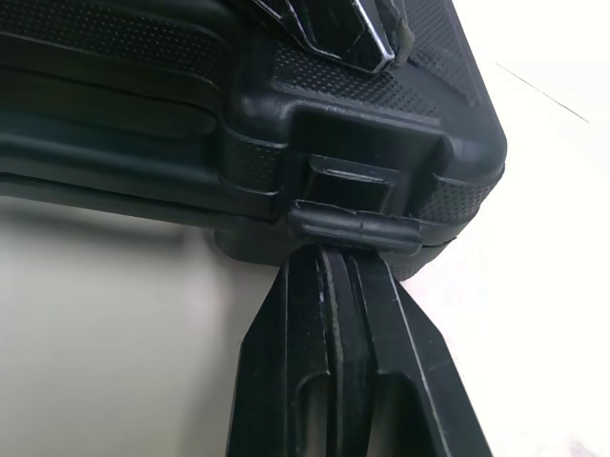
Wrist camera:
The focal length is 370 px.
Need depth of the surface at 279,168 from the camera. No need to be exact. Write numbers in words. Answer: seven centimetres
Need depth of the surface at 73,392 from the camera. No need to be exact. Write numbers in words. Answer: eight centimetres
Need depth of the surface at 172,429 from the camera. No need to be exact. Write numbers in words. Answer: eight centimetres
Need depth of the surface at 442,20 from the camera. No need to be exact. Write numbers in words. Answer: ten centimetres
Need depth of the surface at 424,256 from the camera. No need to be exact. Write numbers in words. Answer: nine centimetres
